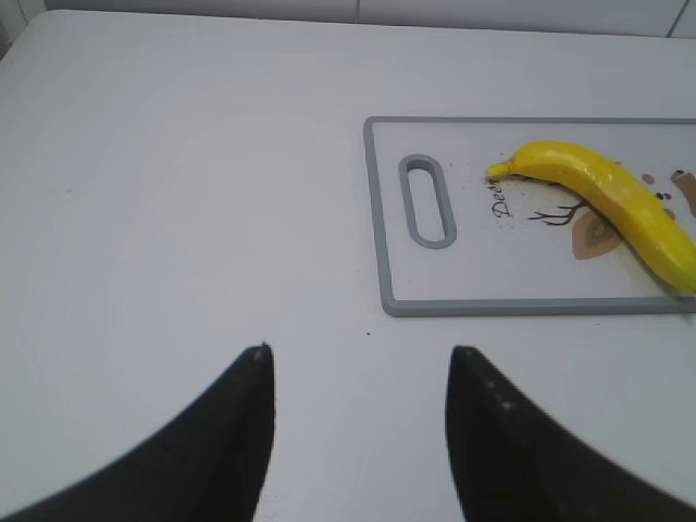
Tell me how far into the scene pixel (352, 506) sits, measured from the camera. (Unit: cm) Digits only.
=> 31.3
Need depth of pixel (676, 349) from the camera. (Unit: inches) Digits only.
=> 15.3
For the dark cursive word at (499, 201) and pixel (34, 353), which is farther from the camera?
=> dark cursive word at (499, 201)
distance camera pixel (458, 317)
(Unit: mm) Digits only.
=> 398
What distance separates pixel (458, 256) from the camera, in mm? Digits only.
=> 427
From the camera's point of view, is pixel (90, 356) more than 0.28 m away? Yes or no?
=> yes
